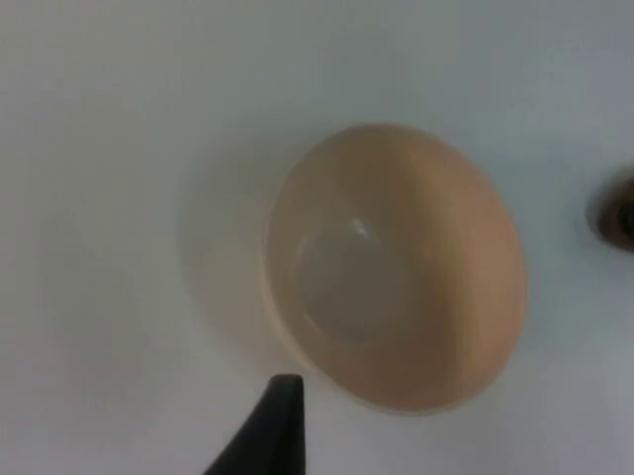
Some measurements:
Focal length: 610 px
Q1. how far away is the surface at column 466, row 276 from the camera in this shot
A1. 13.7 in

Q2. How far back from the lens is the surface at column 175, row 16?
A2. 14.3 in

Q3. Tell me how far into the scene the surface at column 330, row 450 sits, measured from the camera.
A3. 13.2 in

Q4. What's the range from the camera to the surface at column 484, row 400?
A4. 14.9 in

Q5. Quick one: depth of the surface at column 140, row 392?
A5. 12.0 in

